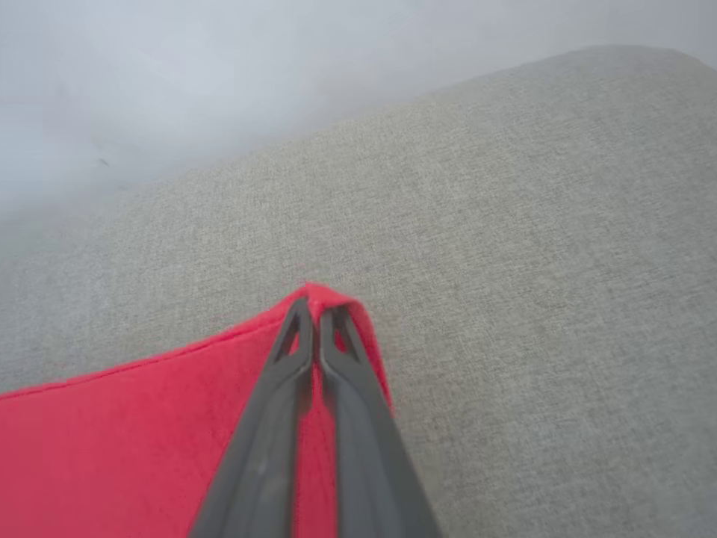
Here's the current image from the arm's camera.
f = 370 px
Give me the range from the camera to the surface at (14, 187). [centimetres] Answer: 41.1cm.
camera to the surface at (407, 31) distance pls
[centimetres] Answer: 38.0cm.
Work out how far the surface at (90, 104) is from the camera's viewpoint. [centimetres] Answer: 35.3cm.
